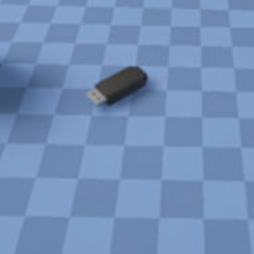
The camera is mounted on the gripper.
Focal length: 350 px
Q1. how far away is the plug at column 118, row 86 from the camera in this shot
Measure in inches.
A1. Roughly 11 inches.

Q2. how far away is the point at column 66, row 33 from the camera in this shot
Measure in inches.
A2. Roughly 13 inches.

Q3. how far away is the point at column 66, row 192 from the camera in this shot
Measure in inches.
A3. Roughly 9 inches.

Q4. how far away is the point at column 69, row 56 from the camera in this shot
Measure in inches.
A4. Roughly 12 inches.

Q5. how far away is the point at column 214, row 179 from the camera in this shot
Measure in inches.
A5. Roughly 9 inches.

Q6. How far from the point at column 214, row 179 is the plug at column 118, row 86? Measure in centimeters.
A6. Around 10 centimeters.

